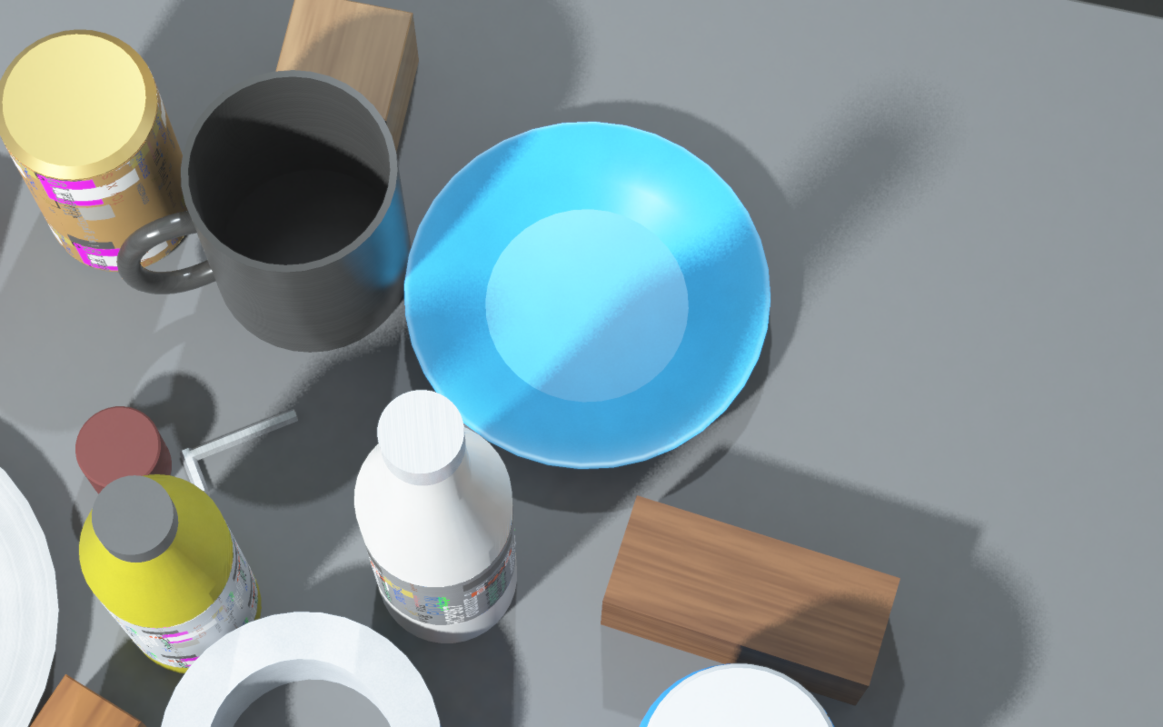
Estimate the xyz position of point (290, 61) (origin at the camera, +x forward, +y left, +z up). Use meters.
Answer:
(1.114, 0.127, 0.132)

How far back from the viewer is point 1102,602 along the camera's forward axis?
3.611 ft

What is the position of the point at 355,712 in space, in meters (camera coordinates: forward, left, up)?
(1.083, 0.096, -0.148)

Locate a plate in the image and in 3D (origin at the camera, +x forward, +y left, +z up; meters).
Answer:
[587, 294], at (1.135, -0.003, 0.031)

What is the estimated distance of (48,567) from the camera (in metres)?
1.079

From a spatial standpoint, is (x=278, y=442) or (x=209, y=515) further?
(x=278, y=442)

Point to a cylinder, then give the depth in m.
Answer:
[120, 447], 1.081 m

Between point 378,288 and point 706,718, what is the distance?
0.245m

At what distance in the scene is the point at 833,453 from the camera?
111.9 cm

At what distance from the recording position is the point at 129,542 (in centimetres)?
93.2

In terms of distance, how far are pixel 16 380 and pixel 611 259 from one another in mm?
269

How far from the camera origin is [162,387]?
1125 millimetres

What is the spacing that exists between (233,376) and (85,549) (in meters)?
0.170

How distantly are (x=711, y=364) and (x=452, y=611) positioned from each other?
17.2cm

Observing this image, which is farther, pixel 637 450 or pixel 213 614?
pixel 637 450

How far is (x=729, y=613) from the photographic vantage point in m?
1.048

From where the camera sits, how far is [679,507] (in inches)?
43.75

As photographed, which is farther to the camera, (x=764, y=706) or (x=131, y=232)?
(x=131, y=232)

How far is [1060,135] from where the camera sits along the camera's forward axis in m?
1.164
